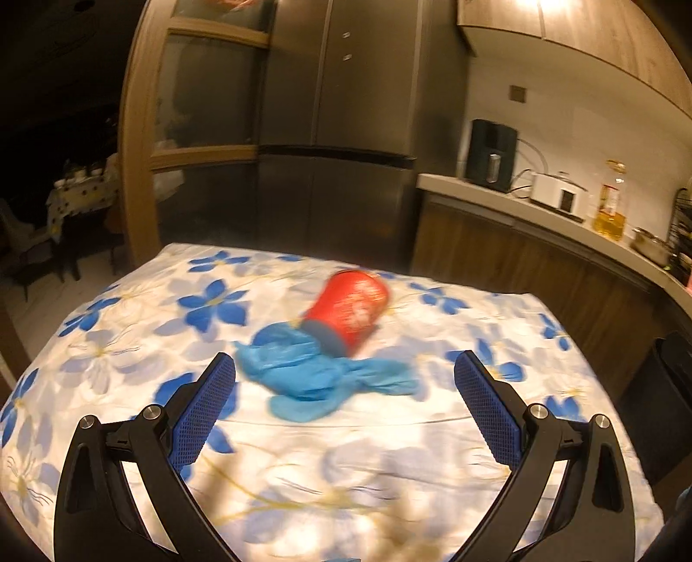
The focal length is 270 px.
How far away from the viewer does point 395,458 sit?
0.518 ft

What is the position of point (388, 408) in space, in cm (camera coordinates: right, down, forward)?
(3.6, 10.2, 19.8)

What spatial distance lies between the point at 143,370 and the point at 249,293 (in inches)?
6.72

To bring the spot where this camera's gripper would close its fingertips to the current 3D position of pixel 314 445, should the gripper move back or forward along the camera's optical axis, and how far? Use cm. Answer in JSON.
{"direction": "forward", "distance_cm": 3.1}

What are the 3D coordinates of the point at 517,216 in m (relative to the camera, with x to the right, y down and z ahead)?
(0.522, -0.198, 0.662)

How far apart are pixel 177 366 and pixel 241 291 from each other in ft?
0.476

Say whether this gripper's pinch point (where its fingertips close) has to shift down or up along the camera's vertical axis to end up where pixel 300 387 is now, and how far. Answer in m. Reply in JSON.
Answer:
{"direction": "down", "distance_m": 0.044}

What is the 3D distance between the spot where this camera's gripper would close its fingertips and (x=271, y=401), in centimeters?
10.0

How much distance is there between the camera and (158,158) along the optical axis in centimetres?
73.3

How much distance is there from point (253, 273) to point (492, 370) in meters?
0.337

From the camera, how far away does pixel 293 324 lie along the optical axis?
0.932 ft

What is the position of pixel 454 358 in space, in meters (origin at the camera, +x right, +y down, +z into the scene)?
(0.117, 0.080, 0.258)

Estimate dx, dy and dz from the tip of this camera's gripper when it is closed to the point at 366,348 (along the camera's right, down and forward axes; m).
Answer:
(0.023, 0.031, 0.130)

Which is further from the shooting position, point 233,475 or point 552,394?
point 552,394

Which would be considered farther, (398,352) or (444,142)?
(444,142)

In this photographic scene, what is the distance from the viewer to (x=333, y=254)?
3.209ft

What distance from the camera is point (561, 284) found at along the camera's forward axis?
0.636 metres

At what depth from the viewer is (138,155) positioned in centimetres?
65.9

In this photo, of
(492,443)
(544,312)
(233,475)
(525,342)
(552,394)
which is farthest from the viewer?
(544,312)

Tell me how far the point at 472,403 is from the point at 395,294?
10.92 inches

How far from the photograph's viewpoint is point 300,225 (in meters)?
1.023

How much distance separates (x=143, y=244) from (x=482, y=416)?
1114mm

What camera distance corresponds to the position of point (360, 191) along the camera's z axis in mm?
823

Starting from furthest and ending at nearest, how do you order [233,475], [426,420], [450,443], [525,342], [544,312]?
1. [544,312]
2. [525,342]
3. [426,420]
4. [450,443]
5. [233,475]

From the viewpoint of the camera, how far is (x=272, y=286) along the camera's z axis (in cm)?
34.8

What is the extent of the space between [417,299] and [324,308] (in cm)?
17.7

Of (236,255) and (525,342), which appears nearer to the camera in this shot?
(525,342)
